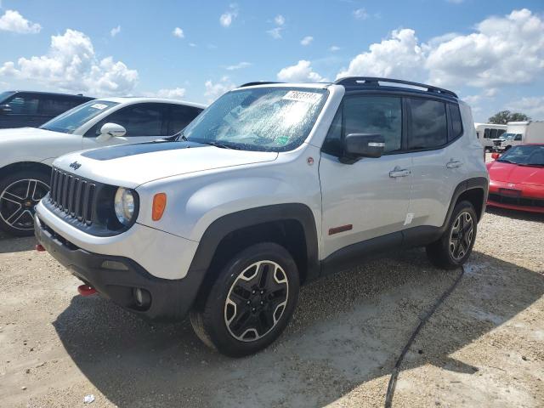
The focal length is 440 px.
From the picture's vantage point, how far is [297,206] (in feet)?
9.61

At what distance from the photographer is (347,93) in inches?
136

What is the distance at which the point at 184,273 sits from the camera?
2.51 m

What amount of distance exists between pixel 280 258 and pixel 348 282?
5.51ft

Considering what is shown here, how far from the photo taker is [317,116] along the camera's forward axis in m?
3.25

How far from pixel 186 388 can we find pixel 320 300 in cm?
164

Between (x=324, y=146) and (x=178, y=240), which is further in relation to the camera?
(x=324, y=146)

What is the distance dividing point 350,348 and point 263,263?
955 millimetres

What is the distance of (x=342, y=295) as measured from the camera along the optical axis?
13.4ft

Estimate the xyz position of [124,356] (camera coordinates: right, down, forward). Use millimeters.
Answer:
(-1004, 1039, 2979)

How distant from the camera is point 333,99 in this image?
3.34 m

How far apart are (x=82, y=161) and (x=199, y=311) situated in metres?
1.31

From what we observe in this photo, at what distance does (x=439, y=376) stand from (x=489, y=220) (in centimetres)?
561

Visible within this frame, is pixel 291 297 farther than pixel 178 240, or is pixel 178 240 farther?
pixel 291 297

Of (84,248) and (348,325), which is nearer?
(84,248)

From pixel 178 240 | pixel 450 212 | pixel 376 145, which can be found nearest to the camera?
pixel 178 240

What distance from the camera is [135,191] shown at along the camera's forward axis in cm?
244

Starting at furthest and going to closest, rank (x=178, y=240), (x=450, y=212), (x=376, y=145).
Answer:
(x=450, y=212) > (x=376, y=145) > (x=178, y=240)

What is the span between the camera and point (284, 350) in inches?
122

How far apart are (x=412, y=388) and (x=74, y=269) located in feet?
7.31

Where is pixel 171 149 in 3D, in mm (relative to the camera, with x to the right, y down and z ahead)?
(-728, -396, 3162)

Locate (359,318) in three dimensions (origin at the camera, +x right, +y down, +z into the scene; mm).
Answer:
(736, 956, 3660)

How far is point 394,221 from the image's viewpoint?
151 inches
